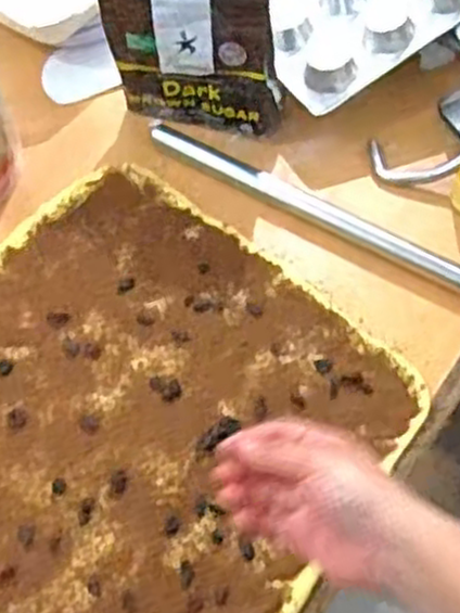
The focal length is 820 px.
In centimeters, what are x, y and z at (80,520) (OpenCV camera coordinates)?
(-10.7, 15.3, 63.2)

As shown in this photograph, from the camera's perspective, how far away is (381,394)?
683mm

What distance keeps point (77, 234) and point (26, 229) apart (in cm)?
4.7

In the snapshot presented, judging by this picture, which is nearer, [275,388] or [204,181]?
[275,388]

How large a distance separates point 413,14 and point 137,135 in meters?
0.300

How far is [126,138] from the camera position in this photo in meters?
0.808

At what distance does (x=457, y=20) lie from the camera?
772 millimetres

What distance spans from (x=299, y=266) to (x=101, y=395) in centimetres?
20.6

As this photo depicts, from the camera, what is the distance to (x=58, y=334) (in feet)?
2.312

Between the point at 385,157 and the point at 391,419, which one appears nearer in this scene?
the point at 391,419

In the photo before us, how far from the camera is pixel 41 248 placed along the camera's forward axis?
74.6 cm

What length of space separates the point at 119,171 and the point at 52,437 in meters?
0.261

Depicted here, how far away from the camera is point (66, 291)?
0.724 metres

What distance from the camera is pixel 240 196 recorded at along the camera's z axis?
776 mm

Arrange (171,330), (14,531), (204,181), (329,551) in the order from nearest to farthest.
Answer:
(329,551) → (14,531) → (171,330) → (204,181)

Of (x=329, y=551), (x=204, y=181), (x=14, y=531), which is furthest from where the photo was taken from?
(x=204, y=181)

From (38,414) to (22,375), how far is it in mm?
37

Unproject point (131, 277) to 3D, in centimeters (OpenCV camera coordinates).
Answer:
(-8.6, -2.7, 73.2)

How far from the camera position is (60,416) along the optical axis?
2.209 feet

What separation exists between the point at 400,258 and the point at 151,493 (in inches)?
11.76

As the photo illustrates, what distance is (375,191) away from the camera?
0.792m

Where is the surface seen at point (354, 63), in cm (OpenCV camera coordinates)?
(12.0, -23.5, 76.4)
